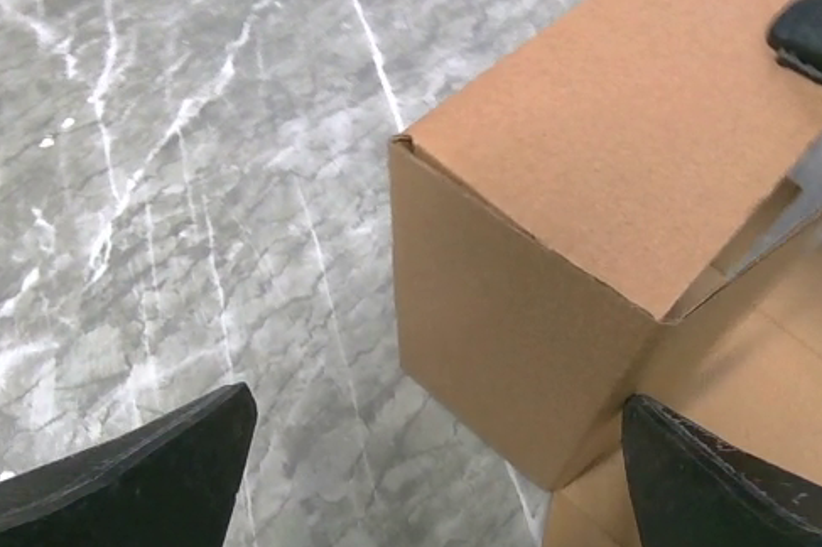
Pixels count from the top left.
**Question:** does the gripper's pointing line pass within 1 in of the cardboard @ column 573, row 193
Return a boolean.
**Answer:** false

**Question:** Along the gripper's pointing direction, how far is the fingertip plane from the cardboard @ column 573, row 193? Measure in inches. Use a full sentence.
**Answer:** Projected onto the approach axis, the distance from the fingertips to the cardboard @ column 573, row 193 comes to 0.7 in.

